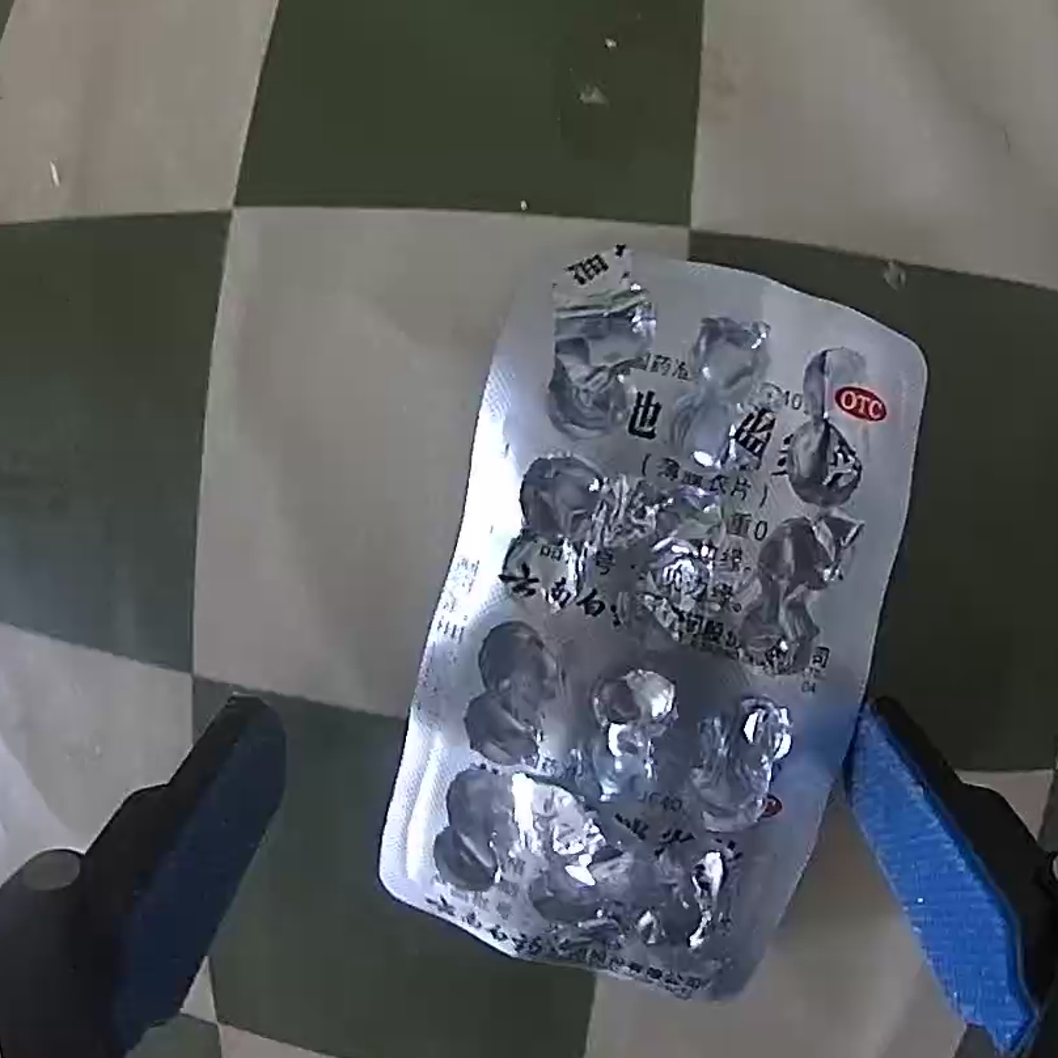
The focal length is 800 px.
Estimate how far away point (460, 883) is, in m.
0.11
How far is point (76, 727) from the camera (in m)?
0.14
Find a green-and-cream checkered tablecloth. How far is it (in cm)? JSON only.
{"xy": [94, 28], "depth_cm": 13.9}
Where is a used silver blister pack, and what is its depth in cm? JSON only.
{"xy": [659, 627], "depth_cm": 11.1}
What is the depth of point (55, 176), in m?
0.14
